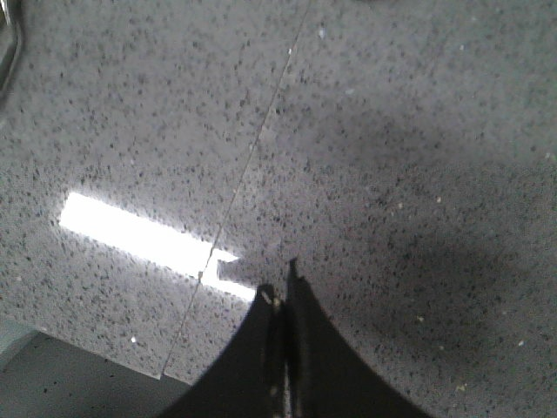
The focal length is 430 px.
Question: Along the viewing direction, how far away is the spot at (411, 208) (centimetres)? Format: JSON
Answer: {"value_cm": 25.2}

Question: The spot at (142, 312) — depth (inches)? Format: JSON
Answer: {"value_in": 10.0}

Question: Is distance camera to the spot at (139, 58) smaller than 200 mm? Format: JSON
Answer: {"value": false}

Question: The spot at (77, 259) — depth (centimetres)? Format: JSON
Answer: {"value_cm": 25.6}

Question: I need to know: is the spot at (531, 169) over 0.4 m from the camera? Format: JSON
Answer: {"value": false}

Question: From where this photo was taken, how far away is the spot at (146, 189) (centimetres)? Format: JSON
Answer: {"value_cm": 25.7}

